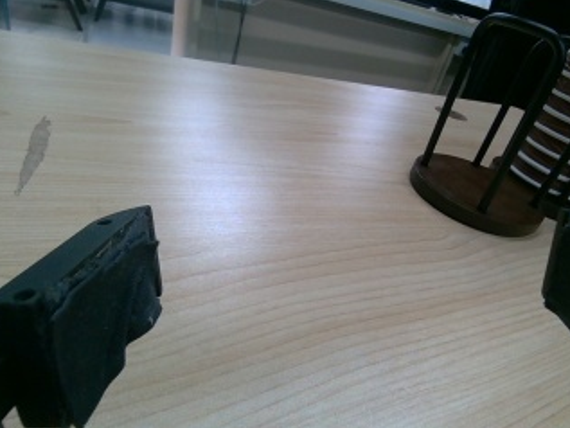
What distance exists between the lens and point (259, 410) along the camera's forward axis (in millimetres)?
132

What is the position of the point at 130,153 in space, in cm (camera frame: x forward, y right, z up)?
(25.3, -9.7, 3.8)

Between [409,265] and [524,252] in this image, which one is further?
[524,252]

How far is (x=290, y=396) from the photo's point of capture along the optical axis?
0.453 feet

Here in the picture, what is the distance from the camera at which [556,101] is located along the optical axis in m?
0.30

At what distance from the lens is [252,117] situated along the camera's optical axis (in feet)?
1.15

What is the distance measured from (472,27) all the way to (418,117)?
5.147 feet

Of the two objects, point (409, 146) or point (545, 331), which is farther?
point (409, 146)

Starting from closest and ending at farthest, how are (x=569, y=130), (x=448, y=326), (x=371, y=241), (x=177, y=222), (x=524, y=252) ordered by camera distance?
(x=448, y=326) → (x=177, y=222) → (x=371, y=241) → (x=524, y=252) → (x=569, y=130)

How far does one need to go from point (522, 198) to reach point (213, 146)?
0.817 ft

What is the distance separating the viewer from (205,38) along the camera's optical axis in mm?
1459

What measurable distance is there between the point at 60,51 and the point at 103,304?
1.319 ft

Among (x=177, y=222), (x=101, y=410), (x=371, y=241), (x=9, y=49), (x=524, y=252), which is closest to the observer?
(x=101, y=410)

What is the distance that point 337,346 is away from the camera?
16.1 cm

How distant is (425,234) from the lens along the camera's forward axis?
0.25 meters

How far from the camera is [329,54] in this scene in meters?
1.66

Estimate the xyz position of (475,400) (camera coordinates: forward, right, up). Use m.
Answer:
(0.151, 0.077, -0.075)

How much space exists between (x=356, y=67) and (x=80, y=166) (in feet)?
5.53

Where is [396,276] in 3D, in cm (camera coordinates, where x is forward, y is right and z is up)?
(20.7, 6.0, -3.3)

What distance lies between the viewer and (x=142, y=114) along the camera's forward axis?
0.31m

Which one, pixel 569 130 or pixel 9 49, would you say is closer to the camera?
pixel 569 130

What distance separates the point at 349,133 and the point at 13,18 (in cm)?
310.8

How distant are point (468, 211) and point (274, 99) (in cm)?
22.9
